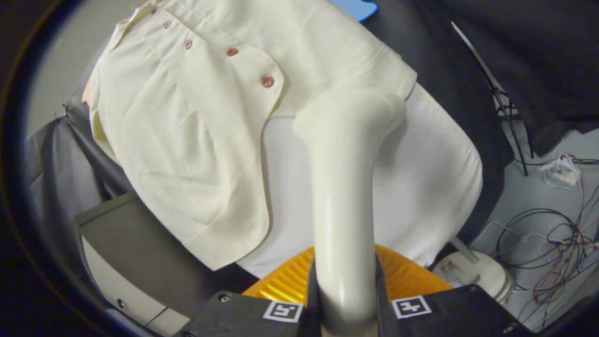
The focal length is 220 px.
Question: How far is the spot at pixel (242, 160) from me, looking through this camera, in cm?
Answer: 23 cm.

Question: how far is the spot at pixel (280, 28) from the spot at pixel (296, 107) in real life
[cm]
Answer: 12 cm.

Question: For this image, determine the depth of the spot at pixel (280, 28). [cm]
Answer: 21 cm.

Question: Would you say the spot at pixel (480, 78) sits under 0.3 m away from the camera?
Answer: No.

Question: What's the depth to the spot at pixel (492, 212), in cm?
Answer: 72 cm.

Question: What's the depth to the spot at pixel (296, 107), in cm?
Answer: 22 cm.

